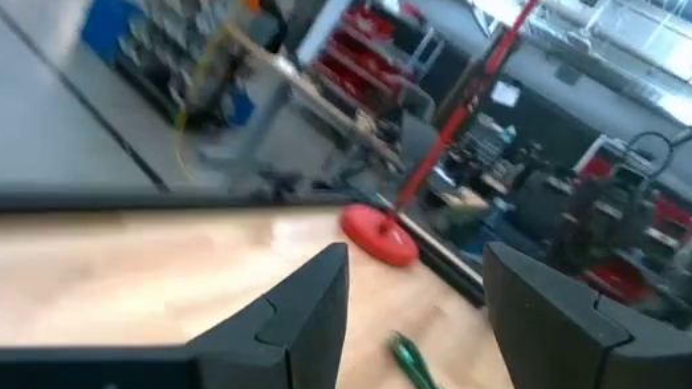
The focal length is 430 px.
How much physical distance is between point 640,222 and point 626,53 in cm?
498.9

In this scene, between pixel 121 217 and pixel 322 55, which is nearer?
pixel 121 217

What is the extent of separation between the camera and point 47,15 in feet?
11.55

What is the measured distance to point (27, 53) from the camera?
9.047 feet

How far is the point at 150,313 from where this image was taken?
0.34 m

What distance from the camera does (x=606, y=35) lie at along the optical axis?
4274 millimetres

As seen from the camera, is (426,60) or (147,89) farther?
(426,60)

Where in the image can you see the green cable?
(416, 372)

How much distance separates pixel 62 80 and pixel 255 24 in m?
1.21

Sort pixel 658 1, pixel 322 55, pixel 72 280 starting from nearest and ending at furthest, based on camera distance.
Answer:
pixel 72 280 < pixel 658 1 < pixel 322 55

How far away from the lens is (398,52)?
17.423 ft

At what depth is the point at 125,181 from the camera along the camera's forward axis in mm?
2168

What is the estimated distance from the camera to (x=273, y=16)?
2664 millimetres

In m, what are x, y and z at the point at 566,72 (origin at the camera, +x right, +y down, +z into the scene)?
(2.587, -1.430, 4.801)

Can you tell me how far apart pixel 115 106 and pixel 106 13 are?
1.04 m

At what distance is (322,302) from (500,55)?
1.964 feet

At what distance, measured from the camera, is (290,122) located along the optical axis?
470.4cm

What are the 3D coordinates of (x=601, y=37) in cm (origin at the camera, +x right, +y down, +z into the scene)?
(282.9, -173.6, 449.6)
